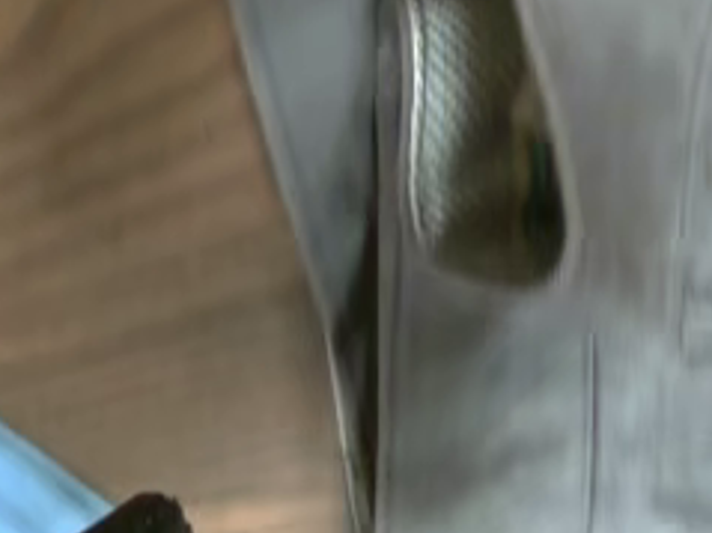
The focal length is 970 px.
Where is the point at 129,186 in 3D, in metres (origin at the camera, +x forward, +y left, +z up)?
(0.189, 0.042, 0.015)

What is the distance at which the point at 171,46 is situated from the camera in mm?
177

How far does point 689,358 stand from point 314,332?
3.12 inches

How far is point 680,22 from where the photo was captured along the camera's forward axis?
169 mm

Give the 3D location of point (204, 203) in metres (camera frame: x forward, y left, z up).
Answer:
(0.191, 0.028, 0.012)

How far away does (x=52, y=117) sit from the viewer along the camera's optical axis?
0.184 meters

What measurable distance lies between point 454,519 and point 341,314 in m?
0.058

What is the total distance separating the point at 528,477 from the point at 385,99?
0.301ft

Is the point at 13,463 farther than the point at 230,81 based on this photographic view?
Yes

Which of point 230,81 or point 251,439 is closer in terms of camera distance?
point 230,81

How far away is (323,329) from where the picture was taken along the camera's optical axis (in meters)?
0.202

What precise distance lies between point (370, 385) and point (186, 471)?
46 mm

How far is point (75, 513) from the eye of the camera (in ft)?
0.727

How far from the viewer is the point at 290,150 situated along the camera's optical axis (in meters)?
0.185

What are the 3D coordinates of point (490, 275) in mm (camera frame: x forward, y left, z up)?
(193, -27, -2)

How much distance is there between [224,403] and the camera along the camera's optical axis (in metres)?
0.211

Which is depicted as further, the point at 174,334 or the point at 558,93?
the point at 174,334

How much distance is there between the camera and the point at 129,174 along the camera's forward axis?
188 mm

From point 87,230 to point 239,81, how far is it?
0.043 meters

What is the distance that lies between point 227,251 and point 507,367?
62 mm

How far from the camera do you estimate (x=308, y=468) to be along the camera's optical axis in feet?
0.716
